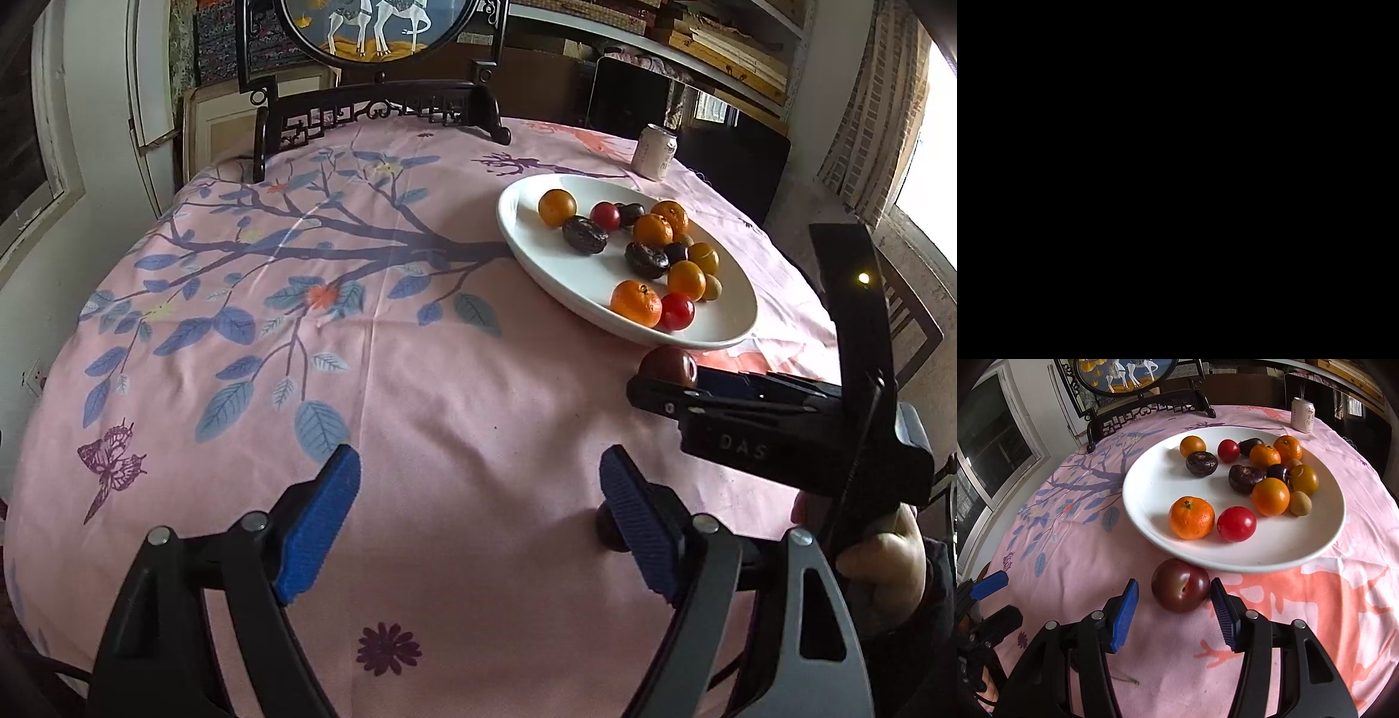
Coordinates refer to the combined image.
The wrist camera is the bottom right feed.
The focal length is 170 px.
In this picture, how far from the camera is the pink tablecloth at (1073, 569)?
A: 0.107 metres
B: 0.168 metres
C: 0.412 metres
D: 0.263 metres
B: 0.168 metres
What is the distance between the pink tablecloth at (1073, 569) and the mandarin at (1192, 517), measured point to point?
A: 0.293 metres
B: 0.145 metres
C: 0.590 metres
B: 0.145 metres
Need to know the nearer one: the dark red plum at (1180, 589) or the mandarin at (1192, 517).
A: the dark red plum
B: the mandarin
A: the dark red plum
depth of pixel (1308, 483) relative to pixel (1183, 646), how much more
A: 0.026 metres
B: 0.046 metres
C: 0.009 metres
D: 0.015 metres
A: 0.026 metres
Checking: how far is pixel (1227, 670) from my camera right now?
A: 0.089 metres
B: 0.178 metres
A: 0.089 metres
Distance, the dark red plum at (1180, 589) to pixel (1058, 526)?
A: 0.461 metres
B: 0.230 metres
B: 0.230 metres
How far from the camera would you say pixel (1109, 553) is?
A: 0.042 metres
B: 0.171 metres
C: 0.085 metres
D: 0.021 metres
B: 0.171 metres
